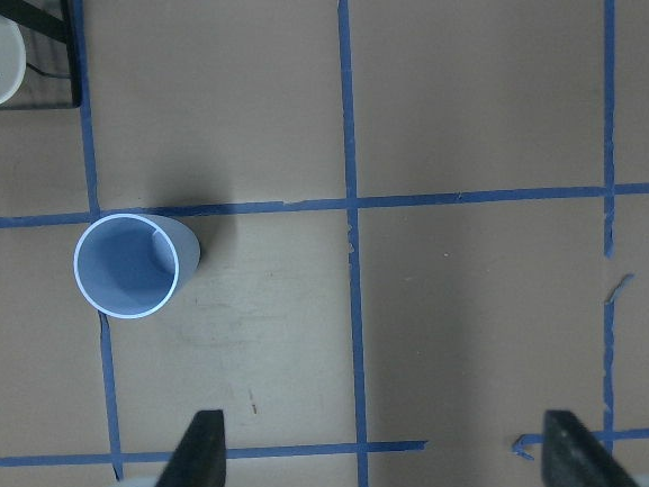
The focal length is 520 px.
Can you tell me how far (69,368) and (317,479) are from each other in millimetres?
265

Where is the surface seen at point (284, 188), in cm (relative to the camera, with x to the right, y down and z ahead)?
(-3.8, -5.2, 48.8)

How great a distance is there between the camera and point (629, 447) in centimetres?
50.4

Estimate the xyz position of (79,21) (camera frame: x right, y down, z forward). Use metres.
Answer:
(-0.223, -0.202, 0.477)

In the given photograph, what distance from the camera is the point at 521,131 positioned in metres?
0.476

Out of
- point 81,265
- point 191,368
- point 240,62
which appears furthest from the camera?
point 191,368

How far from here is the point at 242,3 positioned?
18.55 inches

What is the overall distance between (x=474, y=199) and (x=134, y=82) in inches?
13.07

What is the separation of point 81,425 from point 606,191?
0.551 meters

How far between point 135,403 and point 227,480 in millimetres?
118

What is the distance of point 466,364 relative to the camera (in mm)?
501

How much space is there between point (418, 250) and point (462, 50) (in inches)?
7.38

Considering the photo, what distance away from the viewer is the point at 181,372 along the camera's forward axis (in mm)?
511

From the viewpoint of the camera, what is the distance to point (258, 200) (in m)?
0.491

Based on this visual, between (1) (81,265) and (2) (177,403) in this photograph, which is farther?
(2) (177,403)

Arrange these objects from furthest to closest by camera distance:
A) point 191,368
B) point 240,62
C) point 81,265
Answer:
point 191,368
point 240,62
point 81,265

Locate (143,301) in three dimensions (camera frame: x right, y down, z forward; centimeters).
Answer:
(-14.9, 4.8, 43.5)

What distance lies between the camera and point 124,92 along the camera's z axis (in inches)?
19.03

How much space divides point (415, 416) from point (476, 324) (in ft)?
0.354

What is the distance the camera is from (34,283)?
506mm

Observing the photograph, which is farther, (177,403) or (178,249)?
(177,403)

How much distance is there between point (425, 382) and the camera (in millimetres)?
504

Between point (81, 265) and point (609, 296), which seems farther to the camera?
point (609, 296)
